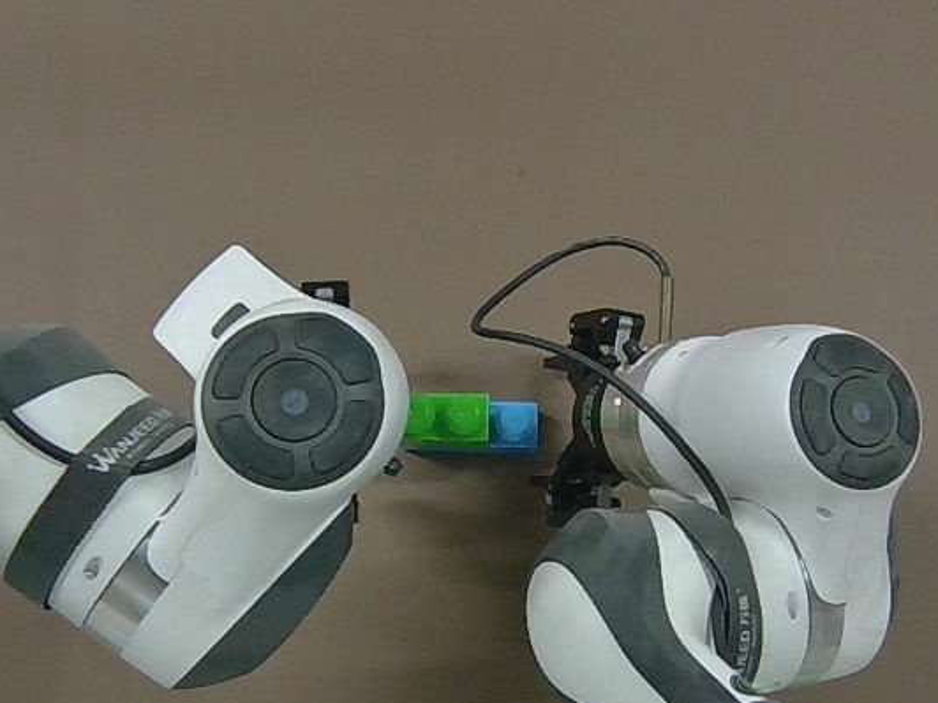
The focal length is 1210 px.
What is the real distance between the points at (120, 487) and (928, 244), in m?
0.627
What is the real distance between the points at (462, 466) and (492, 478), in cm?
2.3
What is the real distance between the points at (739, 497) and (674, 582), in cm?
8.2
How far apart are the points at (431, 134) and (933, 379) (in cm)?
40.4
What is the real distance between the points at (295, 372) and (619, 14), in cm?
54.5
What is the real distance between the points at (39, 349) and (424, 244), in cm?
42.1
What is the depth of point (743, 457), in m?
0.553
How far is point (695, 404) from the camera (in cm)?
58.0
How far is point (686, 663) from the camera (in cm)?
49.6
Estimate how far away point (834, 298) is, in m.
0.872
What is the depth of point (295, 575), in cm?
49.8
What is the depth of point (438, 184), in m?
0.879
